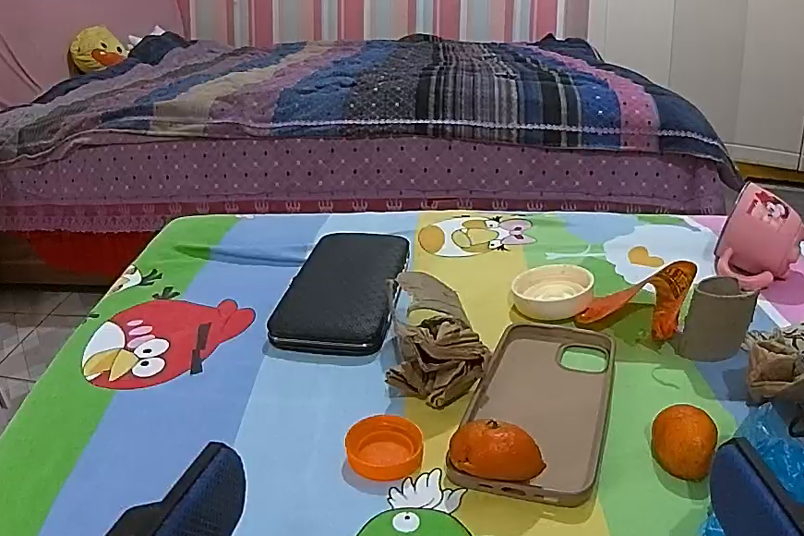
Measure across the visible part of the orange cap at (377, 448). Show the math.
Real size ≈ 4.1 cm
Endpoints: (345, 448), (423, 448)
Size in pixels = 423 - 345 = 78 px
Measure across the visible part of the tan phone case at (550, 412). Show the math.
Real size ≈ 7.9 cm
Endpoints: (472, 398), (607, 423)
Size in pixels = √((607 - 472)² + (423 - 398)²) = 137 px
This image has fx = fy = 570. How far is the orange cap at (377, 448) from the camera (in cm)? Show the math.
Depth = focal length · real size / size in pixels = 570 · 4.1 / 78 = 30.0 cm
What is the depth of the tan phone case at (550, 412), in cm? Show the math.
Depth = focal length · real size / size in pixels = 570 · 7.9 / 137 = 32.9 cm
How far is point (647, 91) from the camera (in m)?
1.24
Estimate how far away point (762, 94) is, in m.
2.43
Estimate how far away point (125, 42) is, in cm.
210.4
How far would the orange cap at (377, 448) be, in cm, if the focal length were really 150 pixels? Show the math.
Depth = focal length · real size / size in pixels = 150 · 4.1 / 78 = 7.9 cm
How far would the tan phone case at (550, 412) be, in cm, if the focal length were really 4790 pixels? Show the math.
Depth = focal length · real size / size in pixels = 4790 · 7.9 / 137 = 276.2 cm
